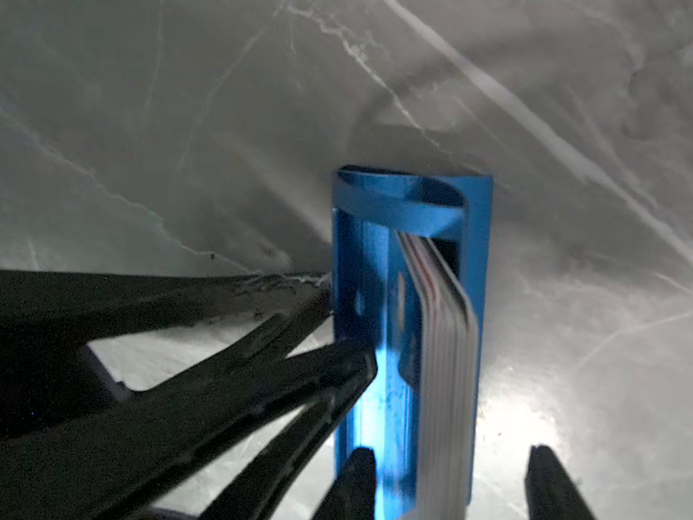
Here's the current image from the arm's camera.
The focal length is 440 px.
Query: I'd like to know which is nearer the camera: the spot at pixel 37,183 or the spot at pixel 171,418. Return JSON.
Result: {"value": "spot at pixel 171,418"}
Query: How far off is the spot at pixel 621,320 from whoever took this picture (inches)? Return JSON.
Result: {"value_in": 4.6}
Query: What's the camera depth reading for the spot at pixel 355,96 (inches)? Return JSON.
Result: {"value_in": 5.0}
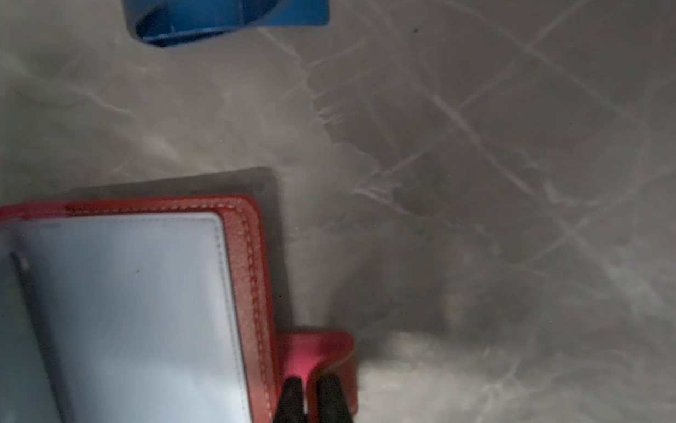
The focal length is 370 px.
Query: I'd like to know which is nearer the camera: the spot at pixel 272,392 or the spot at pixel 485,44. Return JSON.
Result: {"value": "spot at pixel 485,44"}
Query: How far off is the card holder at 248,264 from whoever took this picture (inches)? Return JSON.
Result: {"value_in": 4.0}
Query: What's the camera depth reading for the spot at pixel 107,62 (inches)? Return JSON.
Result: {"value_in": 3.5}
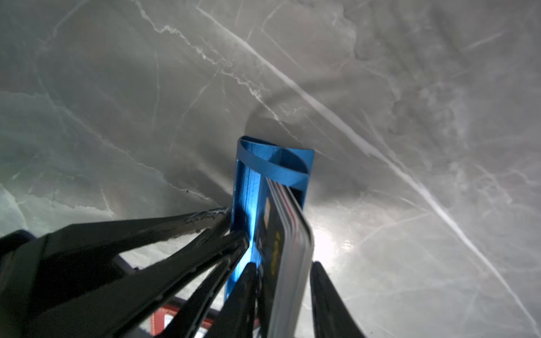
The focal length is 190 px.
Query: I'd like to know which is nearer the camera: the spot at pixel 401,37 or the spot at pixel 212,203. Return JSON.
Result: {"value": "spot at pixel 401,37"}
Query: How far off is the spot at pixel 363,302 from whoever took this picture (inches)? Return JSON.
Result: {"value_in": 5.3}
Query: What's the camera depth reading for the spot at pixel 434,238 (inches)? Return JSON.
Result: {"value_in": 4.5}
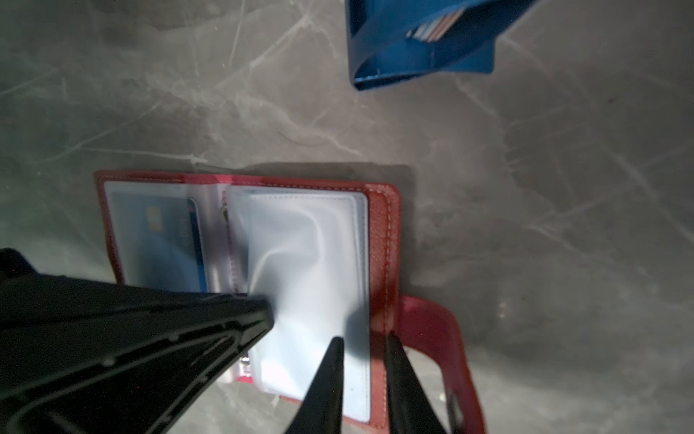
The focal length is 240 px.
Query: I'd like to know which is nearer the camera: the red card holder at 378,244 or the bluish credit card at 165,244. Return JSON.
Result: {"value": "red card holder"}
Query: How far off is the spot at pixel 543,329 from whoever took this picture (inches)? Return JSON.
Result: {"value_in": 3.5}
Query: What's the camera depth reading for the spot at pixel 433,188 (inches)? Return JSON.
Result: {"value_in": 3.5}
